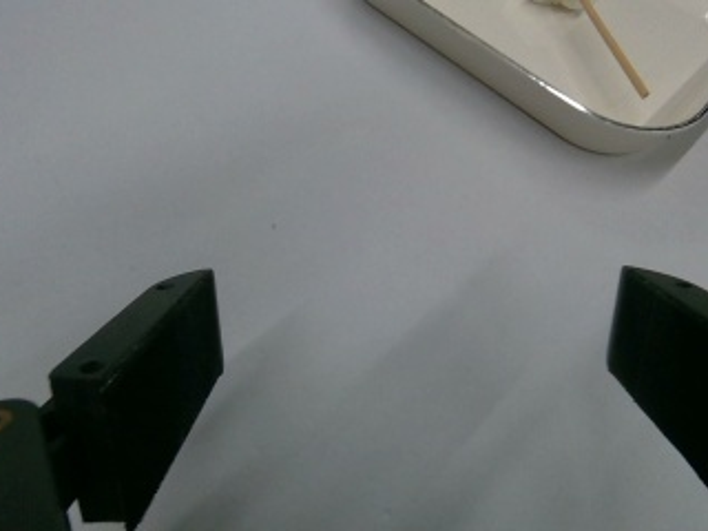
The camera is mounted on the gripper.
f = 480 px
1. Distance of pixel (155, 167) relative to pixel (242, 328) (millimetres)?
59
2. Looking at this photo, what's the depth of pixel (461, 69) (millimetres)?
176
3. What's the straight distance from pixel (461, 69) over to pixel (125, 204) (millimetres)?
124
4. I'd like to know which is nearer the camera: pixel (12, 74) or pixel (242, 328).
pixel (242, 328)
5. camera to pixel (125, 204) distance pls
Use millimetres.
137
